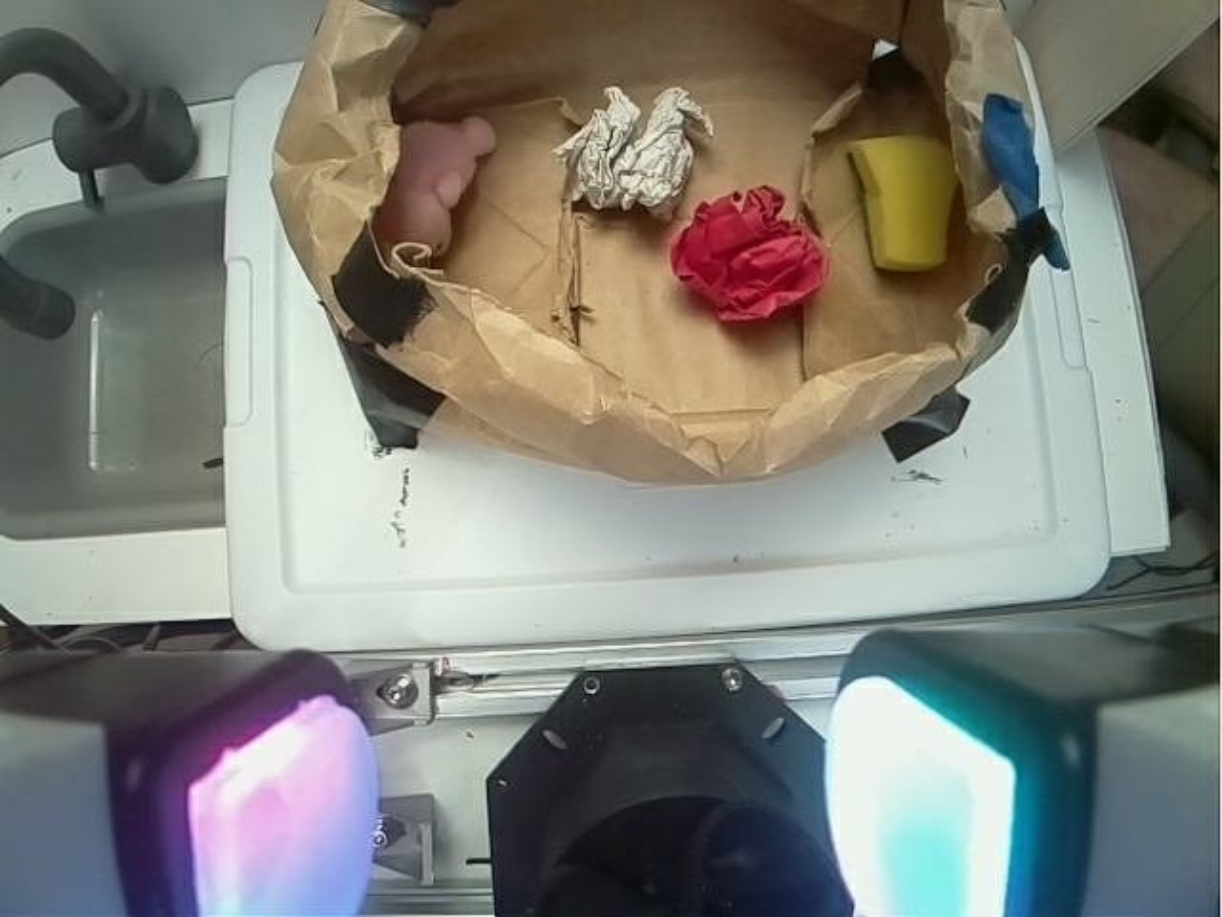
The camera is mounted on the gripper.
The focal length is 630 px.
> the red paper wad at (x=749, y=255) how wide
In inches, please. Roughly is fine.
2 inches wide.
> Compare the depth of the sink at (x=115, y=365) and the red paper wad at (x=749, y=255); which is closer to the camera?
The red paper wad sits closer.
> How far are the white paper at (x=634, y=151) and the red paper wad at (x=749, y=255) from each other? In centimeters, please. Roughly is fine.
Around 6 centimeters, point to point.
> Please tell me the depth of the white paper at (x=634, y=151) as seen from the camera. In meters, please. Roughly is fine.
Close to 0.26 meters.
